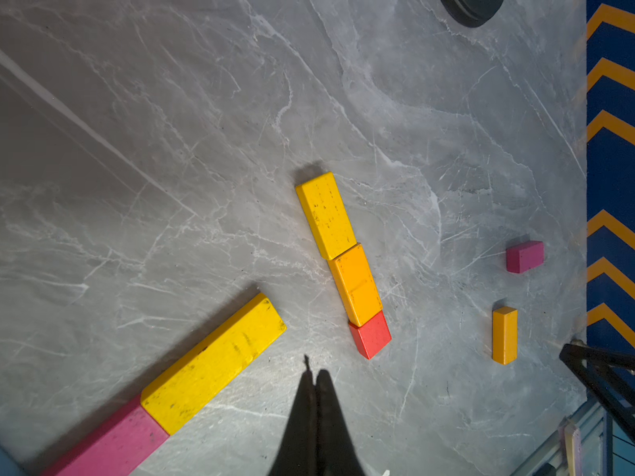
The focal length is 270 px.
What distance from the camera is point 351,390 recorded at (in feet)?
0.799

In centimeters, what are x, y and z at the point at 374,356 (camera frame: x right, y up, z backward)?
(5.4, -10.5, -25.5)

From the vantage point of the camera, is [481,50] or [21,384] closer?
[21,384]

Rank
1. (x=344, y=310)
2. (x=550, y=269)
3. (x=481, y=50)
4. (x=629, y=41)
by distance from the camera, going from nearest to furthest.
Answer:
(x=344, y=310) < (x=481, y=50) < (x=550, y=269) < (x=629, y=41)

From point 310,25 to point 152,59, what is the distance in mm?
119

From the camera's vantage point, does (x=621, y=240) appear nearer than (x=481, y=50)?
No

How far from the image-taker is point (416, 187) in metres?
0.268

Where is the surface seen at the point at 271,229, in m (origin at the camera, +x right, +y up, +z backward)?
(-0.035, 0.006, -0.201)

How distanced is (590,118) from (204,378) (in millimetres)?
721

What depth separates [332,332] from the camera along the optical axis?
0.231 meters

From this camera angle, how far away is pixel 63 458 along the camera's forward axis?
0.149m

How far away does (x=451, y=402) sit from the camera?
0.310 metres

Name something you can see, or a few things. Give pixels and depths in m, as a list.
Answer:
- red block (371, 333): 0.233 m

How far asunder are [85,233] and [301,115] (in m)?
0.157

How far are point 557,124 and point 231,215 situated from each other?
0.489 m

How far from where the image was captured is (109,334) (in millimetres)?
159

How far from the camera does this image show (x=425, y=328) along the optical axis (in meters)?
0.284

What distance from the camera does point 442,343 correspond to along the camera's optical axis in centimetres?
29.8
